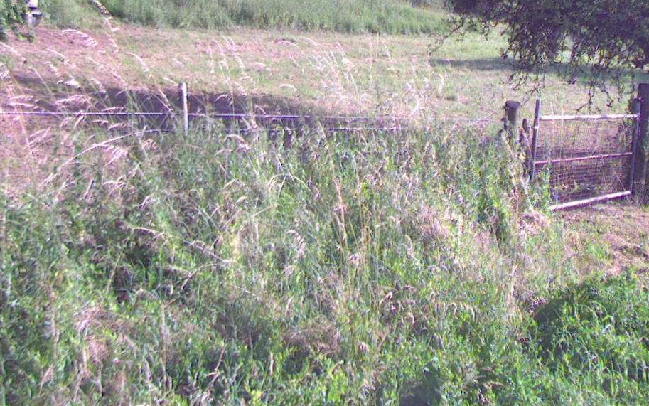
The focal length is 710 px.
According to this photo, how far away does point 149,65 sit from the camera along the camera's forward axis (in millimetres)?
17986

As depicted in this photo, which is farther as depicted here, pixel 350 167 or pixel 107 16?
pixel 107 16

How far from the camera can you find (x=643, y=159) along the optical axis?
10354 mm

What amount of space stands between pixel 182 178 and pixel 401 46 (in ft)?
84.8

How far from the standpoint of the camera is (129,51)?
64.4 feet

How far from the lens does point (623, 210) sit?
930 cm

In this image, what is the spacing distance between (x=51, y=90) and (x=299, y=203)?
347 inches

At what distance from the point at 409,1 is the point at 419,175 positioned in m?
39.9

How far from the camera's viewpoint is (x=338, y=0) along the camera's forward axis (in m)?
34.7

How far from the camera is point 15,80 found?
12.6 meters

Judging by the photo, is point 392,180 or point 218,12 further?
point 218,12

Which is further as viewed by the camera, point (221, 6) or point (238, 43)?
point (221, 6)

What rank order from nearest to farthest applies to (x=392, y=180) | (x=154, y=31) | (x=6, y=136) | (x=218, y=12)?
1. (x=392, y=180)
2. (x=6, y=136)
3. (x=154, y=31)
4. (x=218, y=12)

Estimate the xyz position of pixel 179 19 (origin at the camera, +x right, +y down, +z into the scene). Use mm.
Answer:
(-5734, -6920, 27059)

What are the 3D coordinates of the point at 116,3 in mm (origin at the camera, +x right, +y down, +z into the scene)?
(-8065, -7384, 26345)

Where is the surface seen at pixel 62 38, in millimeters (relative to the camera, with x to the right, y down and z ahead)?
(-7557, -4547, 19718)

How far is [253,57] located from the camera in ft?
73.6

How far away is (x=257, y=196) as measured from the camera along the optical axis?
5.00 m

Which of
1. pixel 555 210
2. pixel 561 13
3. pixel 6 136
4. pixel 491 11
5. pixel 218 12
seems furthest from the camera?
pixel 218 12

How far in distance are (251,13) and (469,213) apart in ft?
81.4

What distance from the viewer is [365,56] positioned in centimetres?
2573

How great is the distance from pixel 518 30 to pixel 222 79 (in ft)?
23.3

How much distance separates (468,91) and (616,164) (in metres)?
11.7
